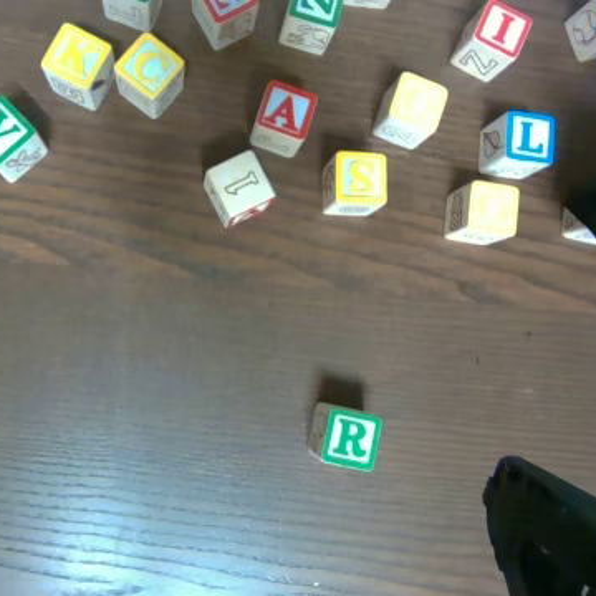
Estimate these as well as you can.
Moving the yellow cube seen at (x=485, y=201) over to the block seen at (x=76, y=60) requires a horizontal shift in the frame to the left.
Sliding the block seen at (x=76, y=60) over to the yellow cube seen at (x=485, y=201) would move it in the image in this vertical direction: down.
